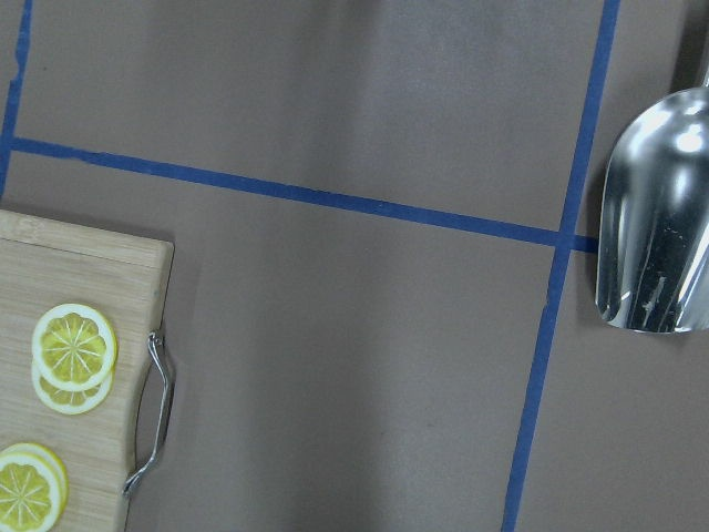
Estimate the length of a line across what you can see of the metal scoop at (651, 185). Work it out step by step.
True size ≈ 13.9 cm
Endpoints: (651, 105), (651, 331)
Size in the image = 331 − 105 = 226 px
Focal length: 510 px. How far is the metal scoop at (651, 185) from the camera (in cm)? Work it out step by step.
Depth = focal length × true size / size in the image = 510 × 13.9 / 226 = 31.4 cm
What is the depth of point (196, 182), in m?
0.361
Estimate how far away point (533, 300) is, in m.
0.342
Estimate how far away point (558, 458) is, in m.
0.342
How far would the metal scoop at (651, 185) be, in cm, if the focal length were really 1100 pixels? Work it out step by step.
Depth = focal length × true size / size in the image = 1100 × 13.9 / 226 = 67.7 cm
